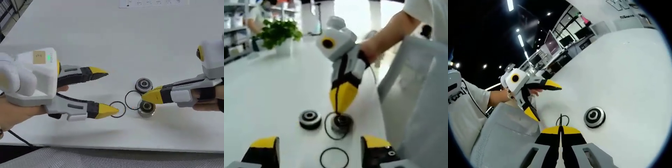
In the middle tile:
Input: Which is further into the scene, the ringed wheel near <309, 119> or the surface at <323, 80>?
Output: surface at <323, 80>
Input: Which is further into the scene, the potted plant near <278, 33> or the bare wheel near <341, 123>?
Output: potted plant
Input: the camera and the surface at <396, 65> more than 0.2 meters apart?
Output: Yes
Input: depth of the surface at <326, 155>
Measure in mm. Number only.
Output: 157
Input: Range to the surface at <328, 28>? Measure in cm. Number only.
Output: 21
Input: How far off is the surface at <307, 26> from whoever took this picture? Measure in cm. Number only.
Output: 474
